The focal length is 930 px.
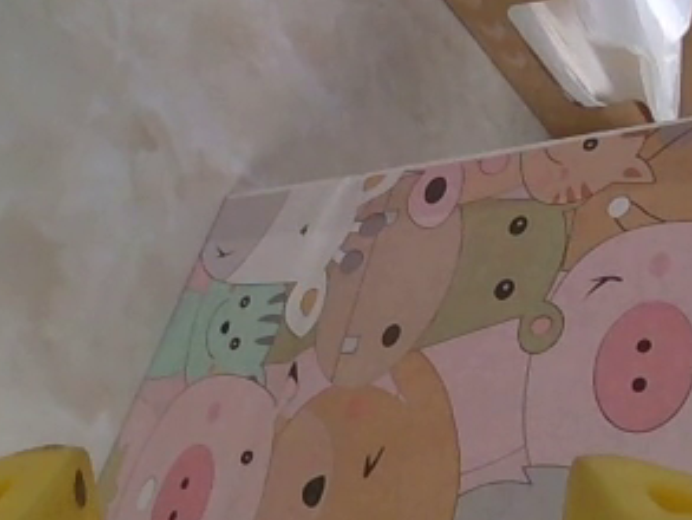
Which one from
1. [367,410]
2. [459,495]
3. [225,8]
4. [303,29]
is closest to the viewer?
[459,495]

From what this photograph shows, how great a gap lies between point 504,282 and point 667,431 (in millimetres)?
54

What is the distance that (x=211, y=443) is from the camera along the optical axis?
9.84 inches

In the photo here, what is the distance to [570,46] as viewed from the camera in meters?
0.410

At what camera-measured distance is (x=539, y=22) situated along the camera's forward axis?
0.401m

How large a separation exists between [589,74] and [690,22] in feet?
0.416

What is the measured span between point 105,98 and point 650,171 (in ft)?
0.521

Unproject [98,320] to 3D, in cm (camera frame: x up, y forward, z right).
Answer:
(-1.7, 27.1, -7.2)

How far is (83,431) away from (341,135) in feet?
0.493

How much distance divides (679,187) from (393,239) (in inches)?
3.05

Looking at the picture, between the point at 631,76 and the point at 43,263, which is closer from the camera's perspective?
the point at 43,263

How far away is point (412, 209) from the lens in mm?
249

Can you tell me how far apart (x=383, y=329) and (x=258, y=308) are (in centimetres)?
5.0

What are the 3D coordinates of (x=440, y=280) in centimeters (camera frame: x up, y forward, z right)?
(-0.4, 22.8, 2.3)

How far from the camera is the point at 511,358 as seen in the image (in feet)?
0.660

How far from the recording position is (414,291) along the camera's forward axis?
0.231m

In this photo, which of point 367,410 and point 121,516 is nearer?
point 367,410

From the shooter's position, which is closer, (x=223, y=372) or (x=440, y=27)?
(x=223, y=372)

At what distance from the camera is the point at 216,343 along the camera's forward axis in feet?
0.887

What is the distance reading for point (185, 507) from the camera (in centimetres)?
24.3

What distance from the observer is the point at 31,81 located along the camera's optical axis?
256mm

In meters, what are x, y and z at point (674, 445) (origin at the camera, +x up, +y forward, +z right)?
(-0.032, 0.169, 0.058)

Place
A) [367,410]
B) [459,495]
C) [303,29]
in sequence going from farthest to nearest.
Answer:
[303,29], [367,410], [459,495]
